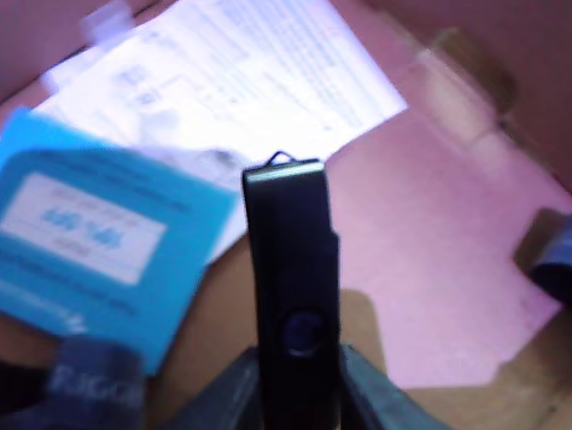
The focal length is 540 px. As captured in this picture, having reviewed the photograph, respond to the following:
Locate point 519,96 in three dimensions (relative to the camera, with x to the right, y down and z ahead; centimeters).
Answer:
(7.6, -3.9, 18.1)

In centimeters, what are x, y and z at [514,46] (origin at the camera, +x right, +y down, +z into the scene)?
(7.0, -5.1, 17.1)

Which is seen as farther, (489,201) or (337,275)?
(489,201)

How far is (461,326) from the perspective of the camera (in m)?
0.172

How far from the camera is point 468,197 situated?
0.188m

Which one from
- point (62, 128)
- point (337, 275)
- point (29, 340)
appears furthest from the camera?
point (62, 128)

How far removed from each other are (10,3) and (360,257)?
0.419ft

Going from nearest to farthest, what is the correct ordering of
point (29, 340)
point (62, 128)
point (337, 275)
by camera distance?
point (337, 275)
point (29, 340)
point (62, 128)

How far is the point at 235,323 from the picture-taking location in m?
0.167

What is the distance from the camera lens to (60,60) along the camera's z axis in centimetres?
19.2

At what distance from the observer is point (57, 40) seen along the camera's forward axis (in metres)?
0.183

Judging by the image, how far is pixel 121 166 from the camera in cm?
17.9

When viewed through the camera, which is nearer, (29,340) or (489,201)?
(29,340)

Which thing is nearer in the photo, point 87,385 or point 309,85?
point 87,385

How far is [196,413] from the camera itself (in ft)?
0.313

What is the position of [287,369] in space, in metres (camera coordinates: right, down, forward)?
(0.000, 0.033, 0.116)

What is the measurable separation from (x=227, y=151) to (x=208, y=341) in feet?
0.208

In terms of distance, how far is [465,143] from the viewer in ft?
0.638

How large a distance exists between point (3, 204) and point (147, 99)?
57 millimetres

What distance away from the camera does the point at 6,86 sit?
0.182 m

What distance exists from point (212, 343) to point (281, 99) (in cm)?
8.7

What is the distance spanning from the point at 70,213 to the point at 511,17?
145 millimetres

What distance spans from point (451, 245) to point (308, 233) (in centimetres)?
8.8
